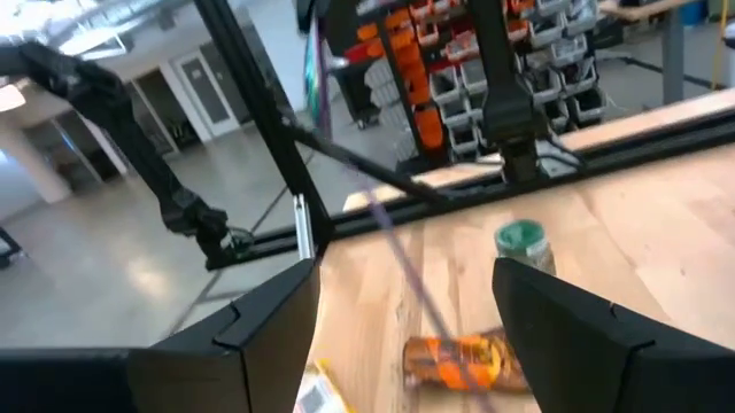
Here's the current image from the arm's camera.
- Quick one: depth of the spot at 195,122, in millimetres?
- approximately 4964 mm
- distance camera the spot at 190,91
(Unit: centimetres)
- approximately 481.0 cm
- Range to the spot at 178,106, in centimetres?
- approximately 486.1 cm
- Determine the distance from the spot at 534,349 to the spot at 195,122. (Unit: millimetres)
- approximately 5555 mm
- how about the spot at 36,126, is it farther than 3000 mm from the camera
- yes
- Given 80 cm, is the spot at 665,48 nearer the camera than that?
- no
